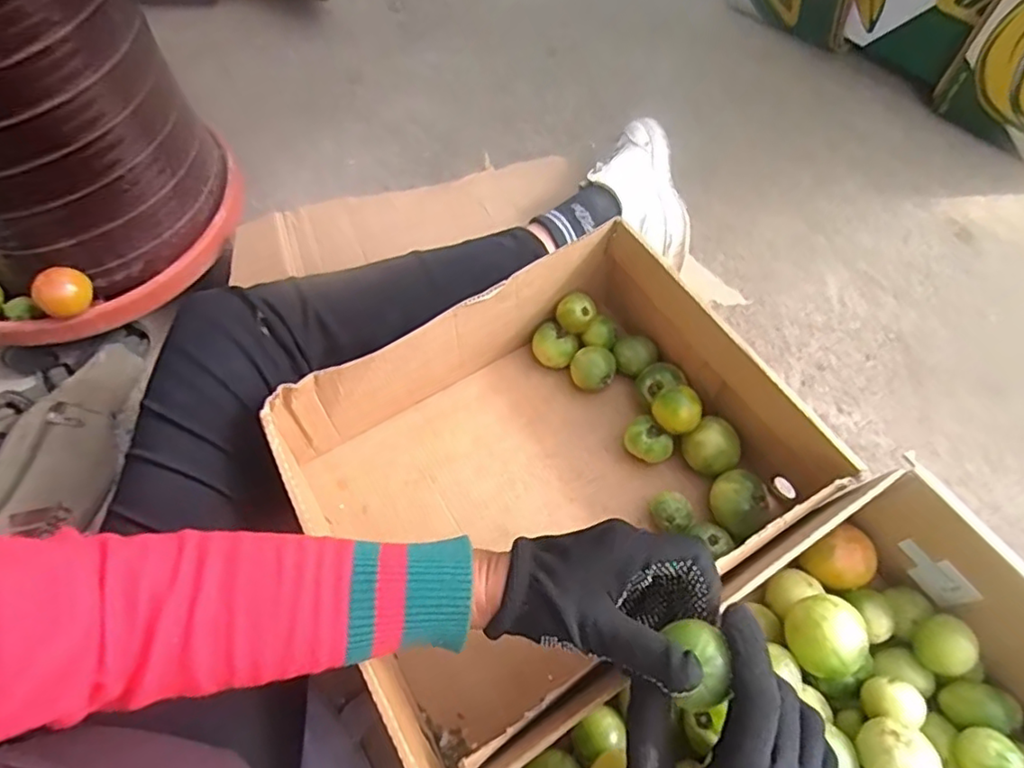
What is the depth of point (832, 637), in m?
0.367
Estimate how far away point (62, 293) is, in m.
0.562
